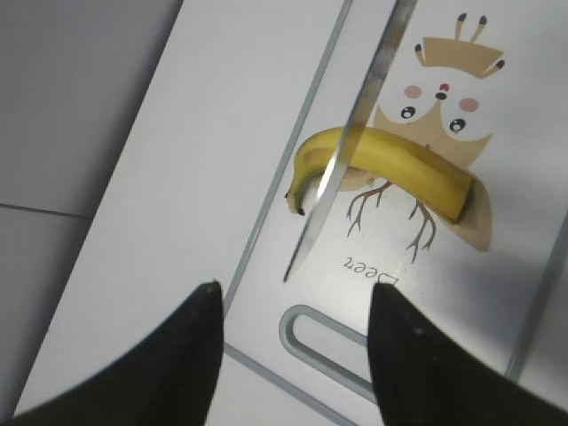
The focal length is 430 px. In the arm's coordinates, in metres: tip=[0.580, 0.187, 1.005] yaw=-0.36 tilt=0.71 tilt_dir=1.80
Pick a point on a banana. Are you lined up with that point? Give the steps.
Banana: pixel (385, 154)
Where the gripper would land if it went straight down: (424, 305)
Offset right in the image ≈ -0.015 m
Offset up in the image ≈ 0.107 m
Image right, in the arm's axes = (cos(yaw), sin(yaw)) = (cos(-0.36), sin(-0.36)) = (0.936, -0.352)
Image up, in the arm's axes = (-sin(yaw), cos(yaw)) = (0.352, 0.936)
Move = offset right * image right + offset up * image up = -0.015 * (0.936, -0.352) + 0.107 * (0.352, 0.936) = (0.024, 0.105) m
Goal = tip + move = (0.580, 0.187) + (0.024, 0.105) = (0.604, 0.292) m
Distance to move = sqrt(0.024^2 + 0.105^2) = 0.108 m
Lined up (within 0.02 m)? 0.108 >= 0.02, so no
